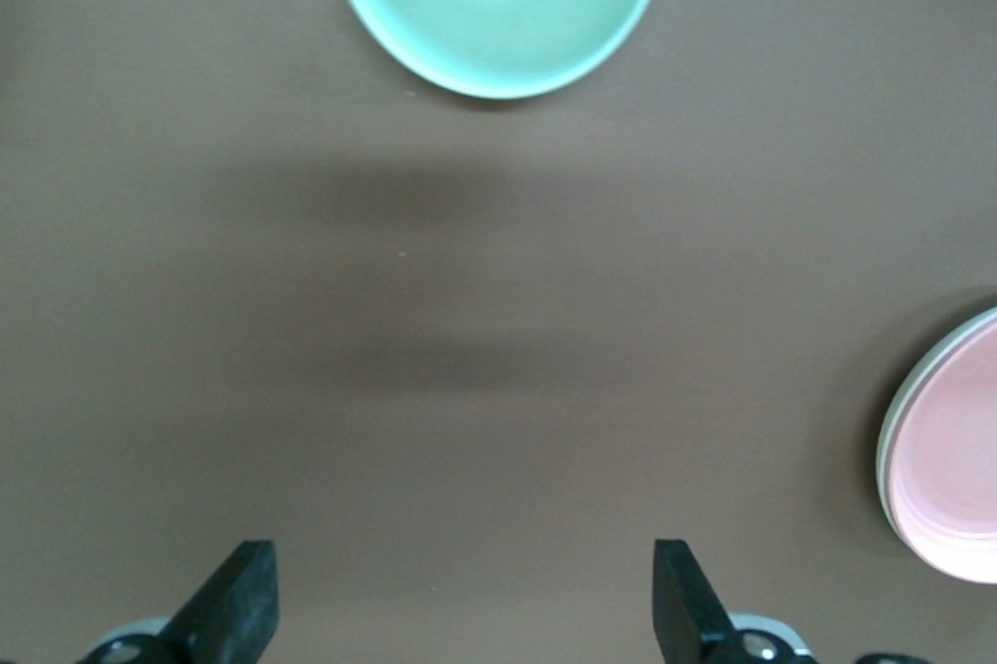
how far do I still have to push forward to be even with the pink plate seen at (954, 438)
About 24.3 centimetres
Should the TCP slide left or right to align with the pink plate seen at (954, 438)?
Right
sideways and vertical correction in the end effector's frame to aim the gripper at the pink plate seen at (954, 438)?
29.9 centimetres to the right, 4.0 centimetres down
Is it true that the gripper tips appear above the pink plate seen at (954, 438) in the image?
No
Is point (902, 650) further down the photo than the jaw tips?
Yes
